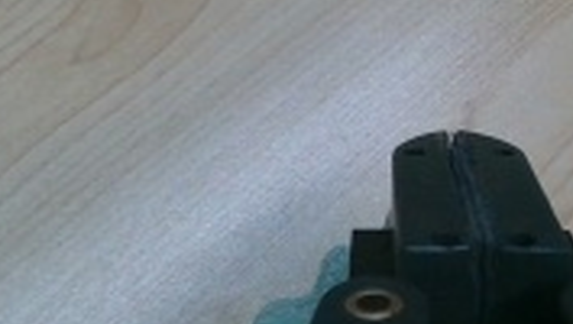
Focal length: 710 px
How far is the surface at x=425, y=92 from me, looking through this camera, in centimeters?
I'd estimate 15 centimeters.
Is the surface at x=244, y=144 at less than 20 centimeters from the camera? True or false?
True
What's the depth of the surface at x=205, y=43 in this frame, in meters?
The camera is 0.15 meters from the surface at x=205, y=43.
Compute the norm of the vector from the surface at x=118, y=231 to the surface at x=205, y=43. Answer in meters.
Around 0.04 meters, point to point.
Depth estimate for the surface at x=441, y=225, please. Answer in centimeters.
Somewhere near 8 centimeters.
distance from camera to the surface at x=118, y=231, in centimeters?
Its depth is about 14 centimeters.
